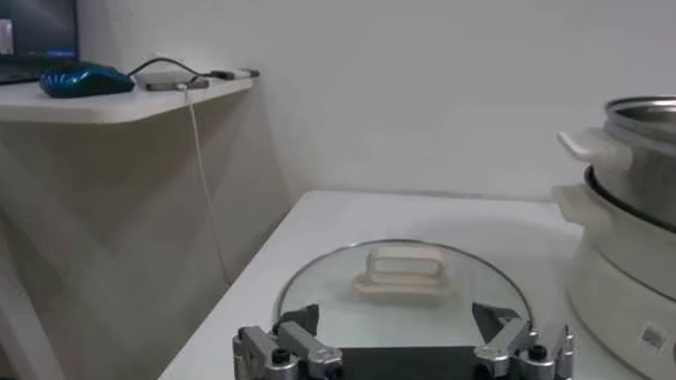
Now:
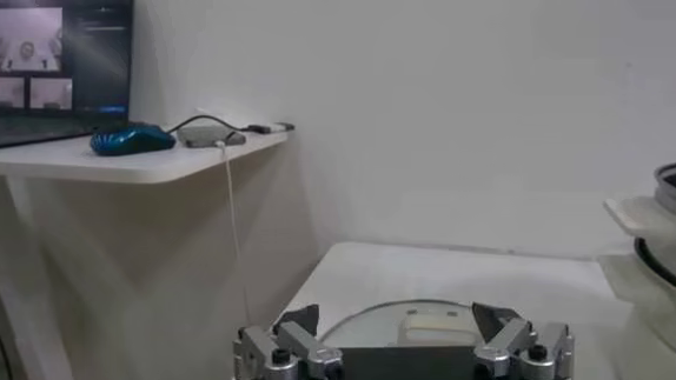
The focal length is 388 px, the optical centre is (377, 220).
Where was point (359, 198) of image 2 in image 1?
[328, 145]
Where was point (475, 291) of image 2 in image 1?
[439, 231]
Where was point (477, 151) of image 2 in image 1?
[444, 95]
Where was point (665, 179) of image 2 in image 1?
[615, 111]
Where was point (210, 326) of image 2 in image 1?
[184, 279]
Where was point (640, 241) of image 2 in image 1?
[589, 171]
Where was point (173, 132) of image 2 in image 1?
[131, 76]
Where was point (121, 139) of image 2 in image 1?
[74, 80]
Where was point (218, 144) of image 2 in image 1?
[180, 87]
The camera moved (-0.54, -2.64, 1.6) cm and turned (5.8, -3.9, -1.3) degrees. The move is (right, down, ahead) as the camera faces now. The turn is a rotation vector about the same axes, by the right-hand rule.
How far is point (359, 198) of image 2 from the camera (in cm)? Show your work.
Same point in image 1: (328, 145)
Lens distortion: small
Corrected for the turn = (328, 145) rotated by (-5.8, 3.9, 1.3) degrees = (356, 185)
Disparity in y = 185 − 198 = -13 px
Pixels from centre = 185 − 220 = -35 px
Depth = (focal length × move down − pixels from centre × move ahead) / disparity = (388 × (-2.64) − (-35) × 1.6) / (-13) = (-1024.32 − (-56)) / (-13) = -968.32 / (-13) = 74.5 cm
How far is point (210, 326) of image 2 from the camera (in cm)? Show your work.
Same point in image 1: (184, 279)
Lens distortion: small
Corrected for the turn = (184, 279) rotated by (-5.8, 3.9, 1.3) degrees = (211, 313)
Disparity in y = 313 − 326 = -13 px
Pixels from centre = 313 − 220 = 93 px
Depth = (focal length × move down − pixels from centre × move ahead) / disparity = (388 × (-2.64) − 93 × 1.6) / (-13) = (-1024.32 − 148.8) / (-13) = -1173.12 / (-13) = 90.2 cm
